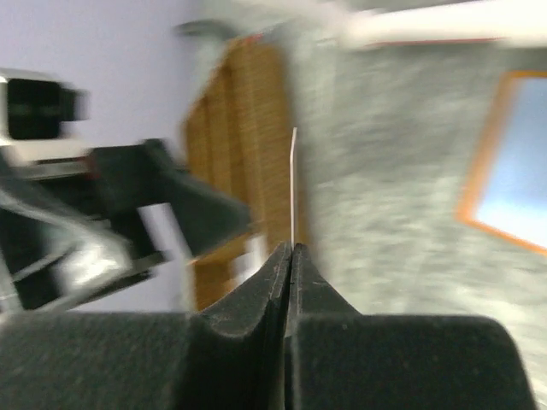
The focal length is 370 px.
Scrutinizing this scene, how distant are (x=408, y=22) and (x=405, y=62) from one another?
0.127ft

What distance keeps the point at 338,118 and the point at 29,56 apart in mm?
636

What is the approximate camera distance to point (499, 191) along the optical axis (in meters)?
0.227

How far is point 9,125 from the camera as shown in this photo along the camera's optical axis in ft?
0.836

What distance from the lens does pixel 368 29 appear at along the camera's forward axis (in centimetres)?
30.7

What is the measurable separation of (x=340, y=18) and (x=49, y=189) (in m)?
0.269

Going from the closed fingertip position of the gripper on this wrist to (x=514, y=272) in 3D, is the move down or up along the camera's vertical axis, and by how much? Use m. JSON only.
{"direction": "down", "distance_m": 0.025}

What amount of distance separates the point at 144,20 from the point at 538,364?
0.879 m

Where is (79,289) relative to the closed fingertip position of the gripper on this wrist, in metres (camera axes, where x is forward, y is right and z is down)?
(0.042, -0.103, 0.023)

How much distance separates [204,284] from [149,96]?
446 millimetres

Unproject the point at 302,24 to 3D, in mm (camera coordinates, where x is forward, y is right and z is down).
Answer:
(445, 35, -219)

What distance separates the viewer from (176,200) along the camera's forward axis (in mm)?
275

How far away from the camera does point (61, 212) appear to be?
0.647 feet

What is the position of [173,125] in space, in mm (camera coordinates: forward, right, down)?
(838, -219, -174)

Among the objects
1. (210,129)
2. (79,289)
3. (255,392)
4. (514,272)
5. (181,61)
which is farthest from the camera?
(181,61)

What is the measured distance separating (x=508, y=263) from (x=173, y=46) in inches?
31.92

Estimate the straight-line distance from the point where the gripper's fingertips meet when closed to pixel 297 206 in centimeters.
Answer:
27.8

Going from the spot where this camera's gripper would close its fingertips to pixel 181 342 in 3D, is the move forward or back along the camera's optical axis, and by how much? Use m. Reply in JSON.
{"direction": "back", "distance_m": 0.116}

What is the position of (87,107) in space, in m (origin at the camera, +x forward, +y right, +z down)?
(0.760, -0.364, -0.193)

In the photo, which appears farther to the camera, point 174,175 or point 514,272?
point 174,175

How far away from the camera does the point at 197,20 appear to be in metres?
0.799

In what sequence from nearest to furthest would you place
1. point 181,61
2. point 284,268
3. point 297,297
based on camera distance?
point 297,297, point 284,268, point 181,61

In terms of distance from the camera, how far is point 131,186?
0.923 feet

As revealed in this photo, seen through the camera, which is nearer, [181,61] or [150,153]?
[150,153]

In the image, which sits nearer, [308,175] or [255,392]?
[255,392]

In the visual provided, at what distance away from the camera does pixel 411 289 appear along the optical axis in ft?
0.948

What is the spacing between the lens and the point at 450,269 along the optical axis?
25.8 centimetres
